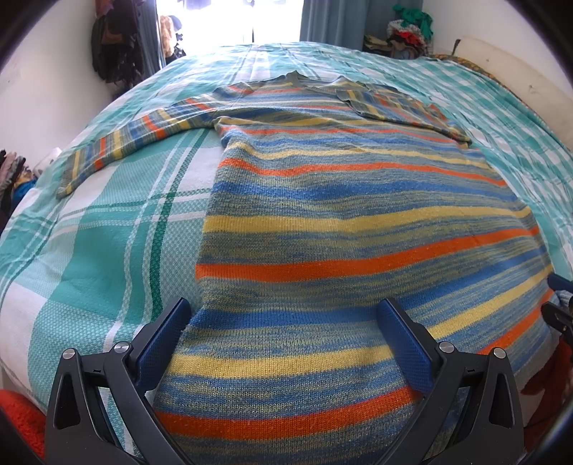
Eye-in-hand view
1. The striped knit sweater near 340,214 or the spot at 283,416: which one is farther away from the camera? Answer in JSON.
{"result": "striped knit sweater near 340,214"}
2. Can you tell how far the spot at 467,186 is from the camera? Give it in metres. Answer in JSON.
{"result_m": 0.153}
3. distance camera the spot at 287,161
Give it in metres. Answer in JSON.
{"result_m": 0.164}
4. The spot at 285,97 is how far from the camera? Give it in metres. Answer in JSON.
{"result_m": 0.279}
